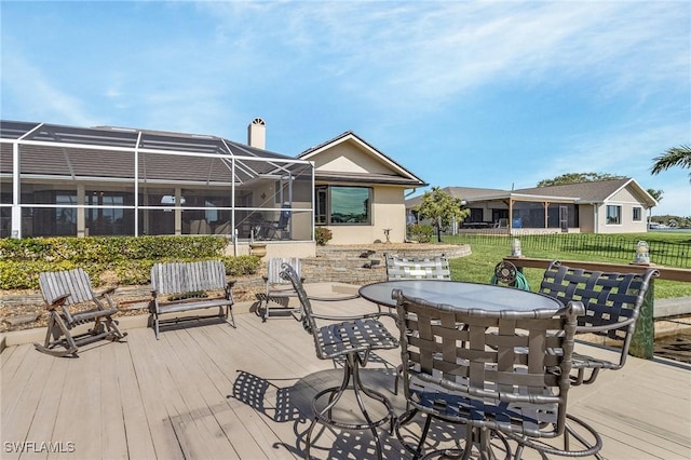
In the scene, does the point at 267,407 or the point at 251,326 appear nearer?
the point at 267,407

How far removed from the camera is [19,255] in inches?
248

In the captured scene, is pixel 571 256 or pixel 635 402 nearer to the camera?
pixel 635 402

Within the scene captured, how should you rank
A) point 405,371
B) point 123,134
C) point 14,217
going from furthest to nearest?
point 123,134, point 14,217, point 405,371

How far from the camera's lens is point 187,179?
12938 millimetres

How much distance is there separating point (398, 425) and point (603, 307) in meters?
1.65

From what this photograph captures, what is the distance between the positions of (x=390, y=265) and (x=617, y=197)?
30.7 m

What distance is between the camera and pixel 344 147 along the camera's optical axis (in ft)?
48.7

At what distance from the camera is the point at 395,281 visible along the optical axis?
139 inches

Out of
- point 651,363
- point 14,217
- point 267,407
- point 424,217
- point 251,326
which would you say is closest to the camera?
point 267,407

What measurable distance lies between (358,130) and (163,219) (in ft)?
30.8

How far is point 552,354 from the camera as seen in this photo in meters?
1.35

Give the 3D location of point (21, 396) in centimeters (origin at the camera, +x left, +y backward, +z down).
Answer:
(265, -283, 136)

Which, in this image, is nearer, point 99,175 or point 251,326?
point 251,326

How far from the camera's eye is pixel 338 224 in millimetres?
13930

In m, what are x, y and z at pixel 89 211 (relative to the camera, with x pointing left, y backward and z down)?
(8.05, -10.88, -0.59)

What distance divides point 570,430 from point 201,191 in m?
13.3

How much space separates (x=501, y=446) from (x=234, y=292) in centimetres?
546

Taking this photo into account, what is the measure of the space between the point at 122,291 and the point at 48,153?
752cm

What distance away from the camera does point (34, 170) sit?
11.2 meters

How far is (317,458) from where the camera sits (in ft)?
6.75

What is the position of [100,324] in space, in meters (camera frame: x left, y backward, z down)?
(3.21, -4.55, 1.24)

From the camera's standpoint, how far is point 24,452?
6.93ft
